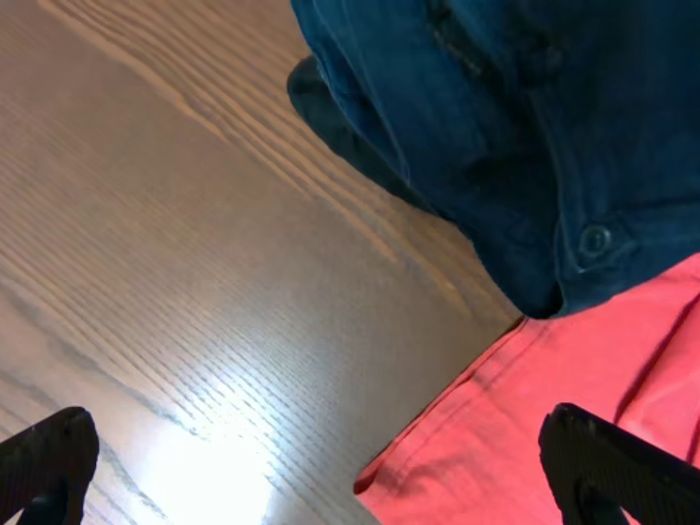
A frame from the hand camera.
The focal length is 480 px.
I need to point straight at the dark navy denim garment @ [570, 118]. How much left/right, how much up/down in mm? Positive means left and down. [-118, -36]
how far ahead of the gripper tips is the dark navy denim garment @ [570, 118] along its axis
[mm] 157
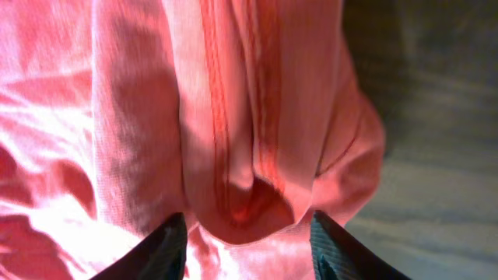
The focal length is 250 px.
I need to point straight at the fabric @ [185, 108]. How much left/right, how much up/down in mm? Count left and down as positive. [+23, -42]
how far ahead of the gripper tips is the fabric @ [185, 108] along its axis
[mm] 18
